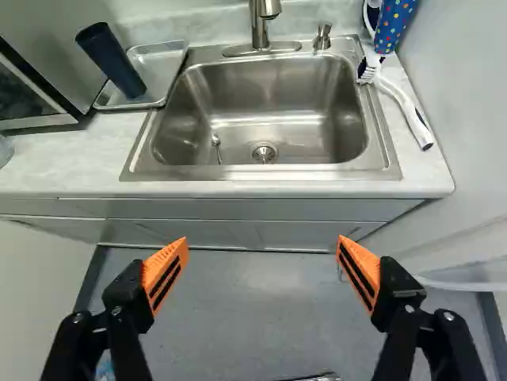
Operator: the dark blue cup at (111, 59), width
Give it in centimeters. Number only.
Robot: 7.8
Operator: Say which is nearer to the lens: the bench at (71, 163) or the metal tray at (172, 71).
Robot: bench
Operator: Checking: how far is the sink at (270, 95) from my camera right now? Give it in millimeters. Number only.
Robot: 706
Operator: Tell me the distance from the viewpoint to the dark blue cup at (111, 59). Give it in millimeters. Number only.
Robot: 479
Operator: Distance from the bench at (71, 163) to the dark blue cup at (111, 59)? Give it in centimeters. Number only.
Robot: 29.0
